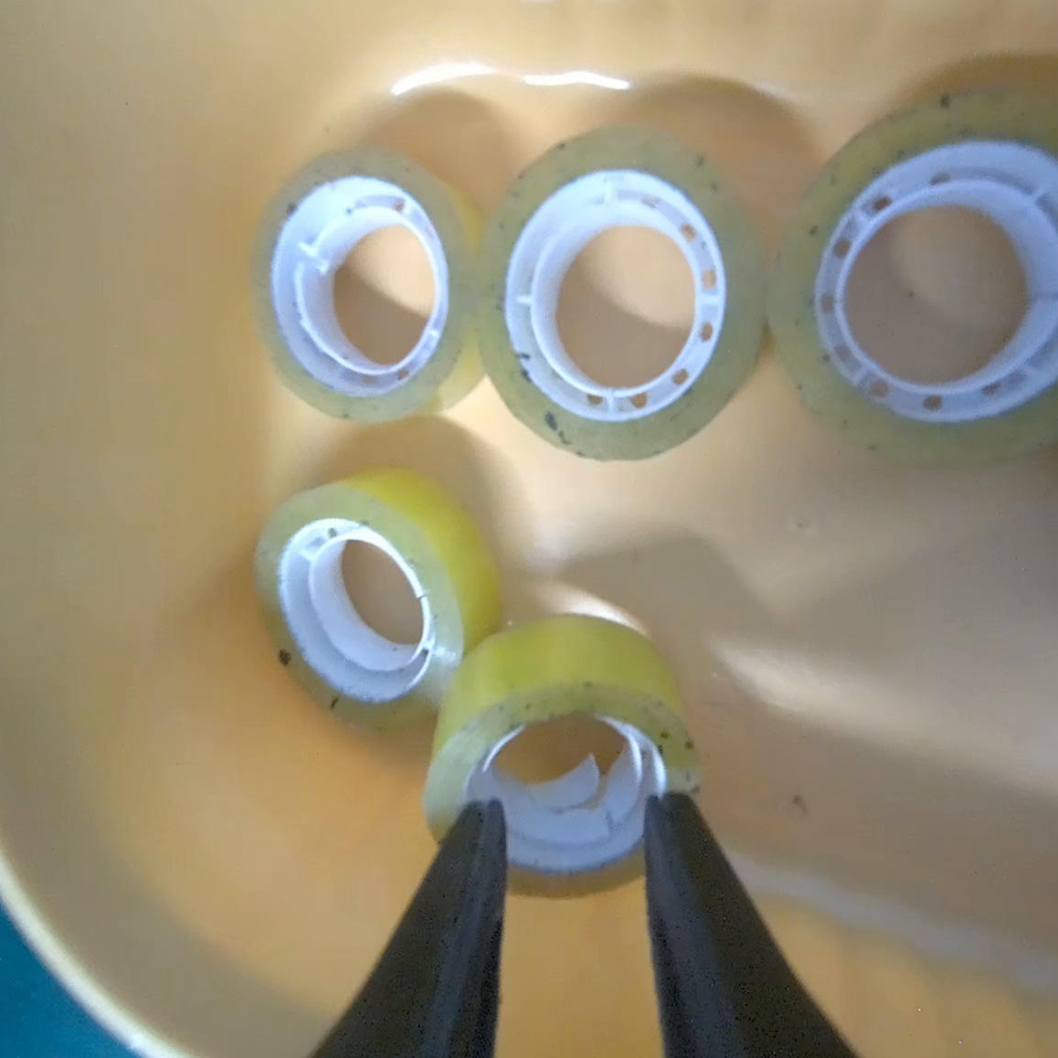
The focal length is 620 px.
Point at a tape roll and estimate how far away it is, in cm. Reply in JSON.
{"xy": [1030, 161], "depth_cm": 7.6}
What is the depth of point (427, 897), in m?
0.073
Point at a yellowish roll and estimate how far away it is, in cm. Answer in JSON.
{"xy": [566, 667], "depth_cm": 9.3}
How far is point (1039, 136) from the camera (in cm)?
7.5
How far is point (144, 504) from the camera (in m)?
0.100
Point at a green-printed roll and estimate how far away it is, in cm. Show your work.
Pixel: (621, 175)
Edges: (481, 293), (761, 293)
Apparent size = 761 - 481 = 280 px
Real size ~ 4.2 cm
Distance from the camera = focal length * real size / apparent size = 620 * 4.2 / 280 = 9.3 cm
